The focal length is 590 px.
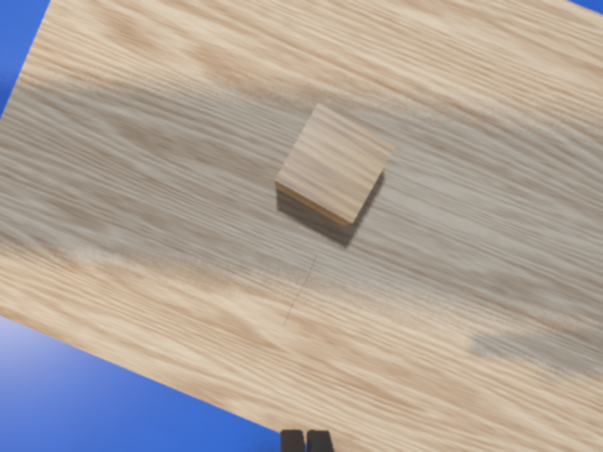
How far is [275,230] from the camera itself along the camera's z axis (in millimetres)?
316

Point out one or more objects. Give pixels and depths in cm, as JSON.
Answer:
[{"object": "cube", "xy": [333, 165], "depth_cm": 27.6}]

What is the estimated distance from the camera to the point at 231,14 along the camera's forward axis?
31.8cm

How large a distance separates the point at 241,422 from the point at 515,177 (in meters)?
0.196

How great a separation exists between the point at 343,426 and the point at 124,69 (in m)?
0.224

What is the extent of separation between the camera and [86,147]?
1.029 feet

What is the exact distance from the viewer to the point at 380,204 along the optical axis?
319 millimetres

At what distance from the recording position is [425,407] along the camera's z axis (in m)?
0.317

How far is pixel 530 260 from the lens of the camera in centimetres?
32.1

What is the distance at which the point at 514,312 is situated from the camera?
1.049 feet

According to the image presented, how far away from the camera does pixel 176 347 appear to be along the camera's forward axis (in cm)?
31.3

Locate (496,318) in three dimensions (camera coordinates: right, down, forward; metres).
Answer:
(0.104, 0.049, 0.319)

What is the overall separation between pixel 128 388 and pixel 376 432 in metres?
0.134

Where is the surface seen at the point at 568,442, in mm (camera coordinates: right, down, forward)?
(141, 114, 319)

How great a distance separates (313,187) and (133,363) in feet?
0.447
